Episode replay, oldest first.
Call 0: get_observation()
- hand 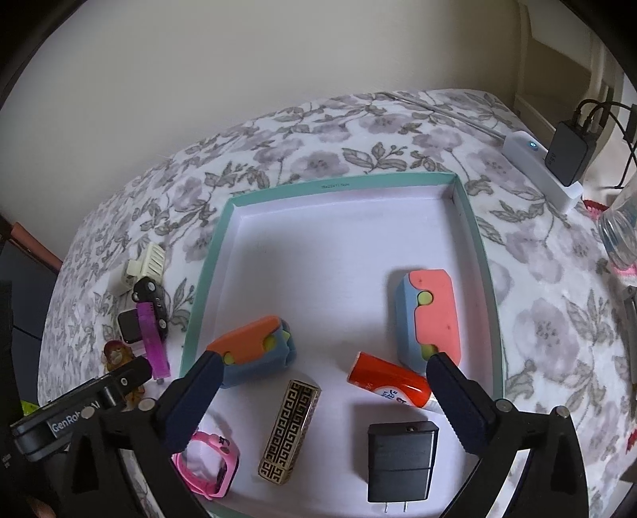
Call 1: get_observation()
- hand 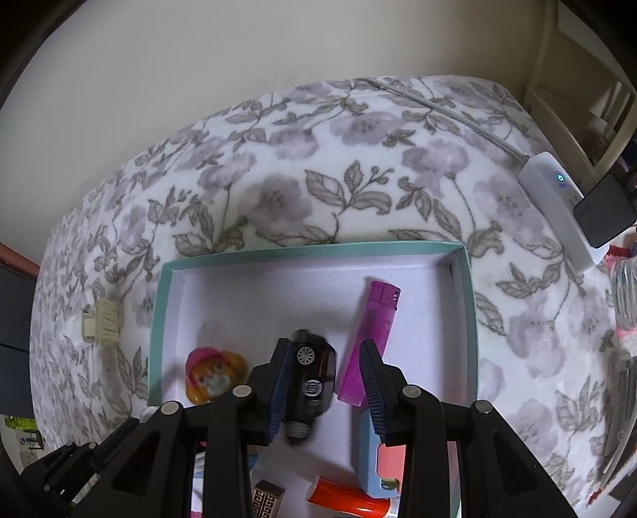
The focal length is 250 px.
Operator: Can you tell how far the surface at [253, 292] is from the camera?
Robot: 18.1 centimetres.
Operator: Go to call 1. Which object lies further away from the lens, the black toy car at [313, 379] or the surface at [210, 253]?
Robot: The surface at [210, 253].
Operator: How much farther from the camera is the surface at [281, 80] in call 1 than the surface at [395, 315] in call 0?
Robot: 8.3 centimetres.
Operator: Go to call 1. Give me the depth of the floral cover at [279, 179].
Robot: 21.1 centimetres.
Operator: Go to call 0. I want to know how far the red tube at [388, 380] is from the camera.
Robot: 13.1 centimetres.
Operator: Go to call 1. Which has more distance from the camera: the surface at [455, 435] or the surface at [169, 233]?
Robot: The surface at [169, 233].
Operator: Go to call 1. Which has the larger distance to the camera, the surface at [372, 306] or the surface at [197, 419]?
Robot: The surface at [372, 306].
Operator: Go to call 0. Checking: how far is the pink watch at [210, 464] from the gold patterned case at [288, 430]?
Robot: 9.5 centimetres.
